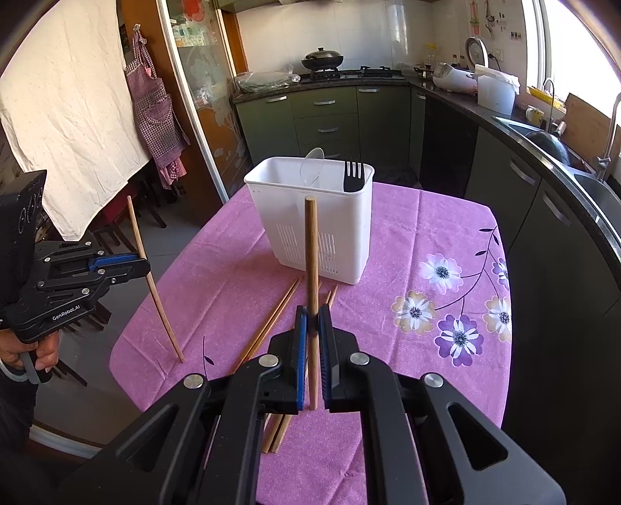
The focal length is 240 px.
lens-to-point [189, 124] distance: 1032mm.
point [367, 279] camera distance: 335mm.
point [285, 360] depth (from camera): 84mm.
distance from camera to point [410, 282]: 319mm.
direct distance point [285, 360]–point [386, 148]: 1912mm.
distance camera to point [355, 246]: 269mm.
point [367, 279] to point [308, 89] straight line: 1554mm.
